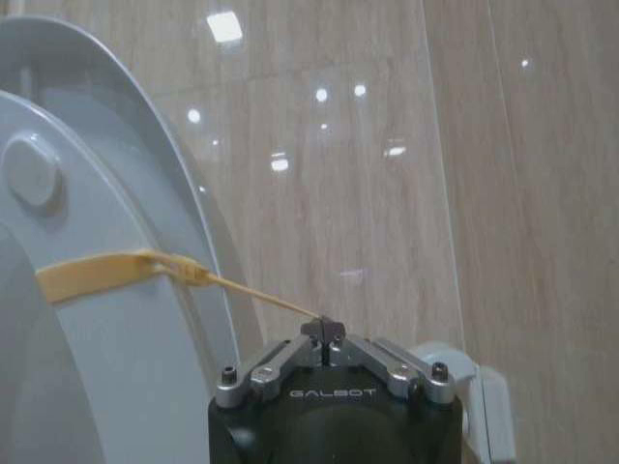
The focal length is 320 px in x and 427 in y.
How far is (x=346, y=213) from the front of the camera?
66.3 cm

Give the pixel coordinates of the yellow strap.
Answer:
(105, 275)

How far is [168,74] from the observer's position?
2.447 feet

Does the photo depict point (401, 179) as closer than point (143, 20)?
Yes

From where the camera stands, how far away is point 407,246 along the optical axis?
2.093 ft

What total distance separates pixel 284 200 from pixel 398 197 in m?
0.24

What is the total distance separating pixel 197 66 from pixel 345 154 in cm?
38.7

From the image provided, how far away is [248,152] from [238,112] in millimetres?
77

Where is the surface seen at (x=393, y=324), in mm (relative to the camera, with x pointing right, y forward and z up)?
(159, 617, -132)

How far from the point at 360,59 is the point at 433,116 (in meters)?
0.19

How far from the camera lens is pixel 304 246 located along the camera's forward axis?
66.2cm

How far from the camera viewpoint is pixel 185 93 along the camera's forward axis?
73.7 cm

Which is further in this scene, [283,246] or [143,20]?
[143,20]

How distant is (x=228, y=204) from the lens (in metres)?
0.69

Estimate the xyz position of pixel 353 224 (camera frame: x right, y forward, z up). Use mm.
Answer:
(86, 658, 16)

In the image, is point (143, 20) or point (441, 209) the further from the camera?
point (143, 20)

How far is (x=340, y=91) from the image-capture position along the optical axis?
703 millimetres

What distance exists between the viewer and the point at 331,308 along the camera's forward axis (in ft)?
2.09
